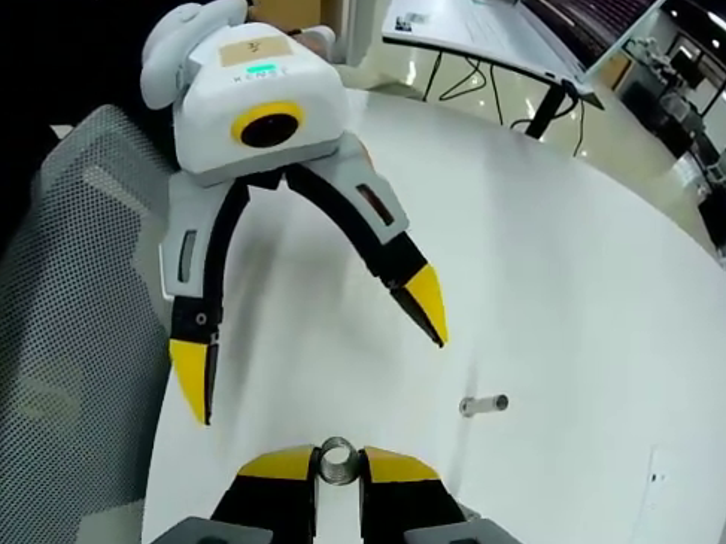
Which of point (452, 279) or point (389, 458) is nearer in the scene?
point (389, 458)

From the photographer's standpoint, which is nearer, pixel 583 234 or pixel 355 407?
pixel 355 407

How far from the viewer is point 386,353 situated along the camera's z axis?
0.26 metres

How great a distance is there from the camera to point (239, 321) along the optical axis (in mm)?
254

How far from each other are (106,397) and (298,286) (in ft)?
0.65

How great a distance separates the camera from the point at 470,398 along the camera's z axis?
24.1 centimetres

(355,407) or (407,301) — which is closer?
(407,301)

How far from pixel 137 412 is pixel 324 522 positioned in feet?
0.63

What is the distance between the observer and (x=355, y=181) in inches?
6.44

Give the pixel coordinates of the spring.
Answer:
(337,461)

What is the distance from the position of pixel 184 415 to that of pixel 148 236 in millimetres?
159

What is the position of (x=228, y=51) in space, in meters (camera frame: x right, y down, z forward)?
(-0.046, -0.084, 0.089)

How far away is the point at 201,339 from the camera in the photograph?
13.7cm

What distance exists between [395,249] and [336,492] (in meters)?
0.19

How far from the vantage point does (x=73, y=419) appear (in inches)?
5.78

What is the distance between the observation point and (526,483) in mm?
212

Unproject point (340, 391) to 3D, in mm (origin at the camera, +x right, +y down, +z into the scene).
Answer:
(-17, 94, 237)

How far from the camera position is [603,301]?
0.31m
